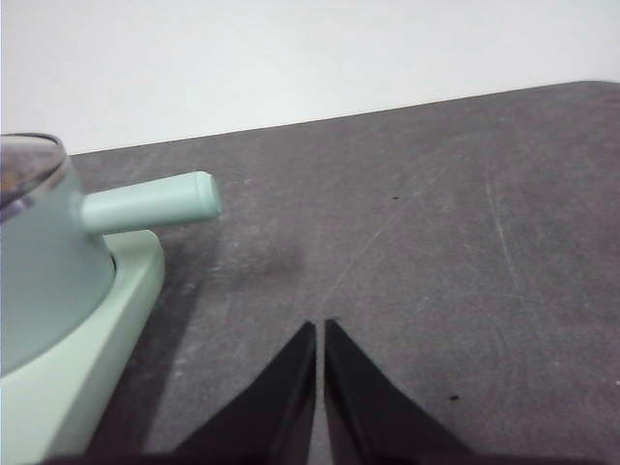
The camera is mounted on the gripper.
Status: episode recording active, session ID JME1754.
Prompt: Please tell me the depth of the surface at (444, 377) as seen from the camera. Tell me briefly.
Response: Maybe 26.8 cm.

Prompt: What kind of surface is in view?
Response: A dark, scuffed flat surface

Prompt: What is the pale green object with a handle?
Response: It looks like a cooking pot.

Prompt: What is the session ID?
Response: JME1754

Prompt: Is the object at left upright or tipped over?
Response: Upright

Prompt: From where this photo was taken, how far away is the pot located at (39, 263)? Answer in a sentence.
Response: Its depth is about 24.0 cm.

